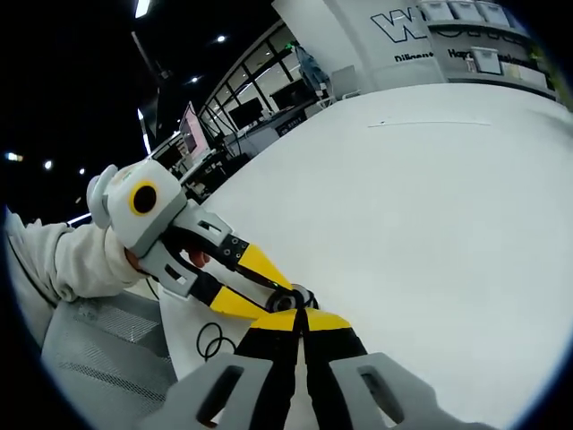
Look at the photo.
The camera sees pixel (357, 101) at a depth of 0.71 m.
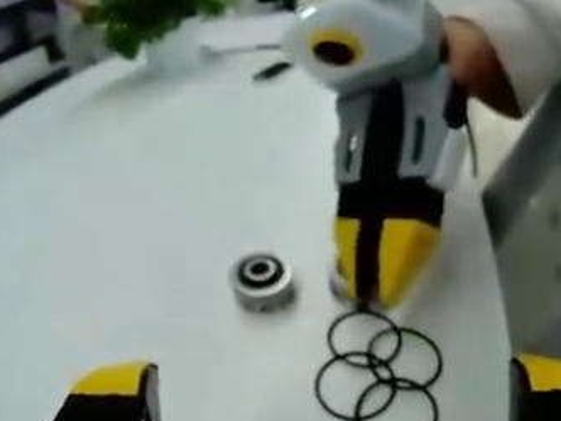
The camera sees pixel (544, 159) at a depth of 0.24 m.
